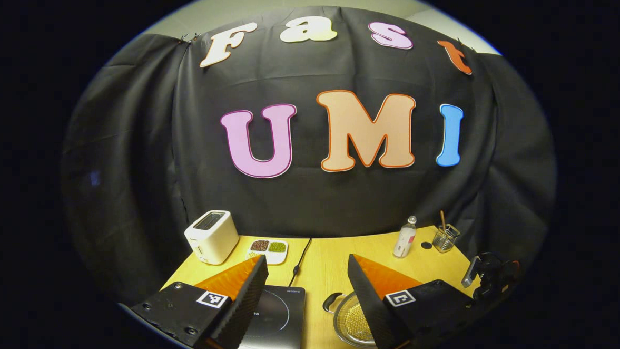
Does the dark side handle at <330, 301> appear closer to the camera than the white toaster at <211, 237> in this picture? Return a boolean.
True
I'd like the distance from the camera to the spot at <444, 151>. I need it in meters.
0.508 m, roughly.
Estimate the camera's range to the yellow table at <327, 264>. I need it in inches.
It's about 20.1 in away.
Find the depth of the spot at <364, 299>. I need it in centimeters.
Its depth is about 7.8 cm.
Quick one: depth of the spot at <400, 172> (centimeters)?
Approximately 56.1 cm.
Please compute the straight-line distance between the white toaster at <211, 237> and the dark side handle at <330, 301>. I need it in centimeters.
Somewhere around 43.6 cm.
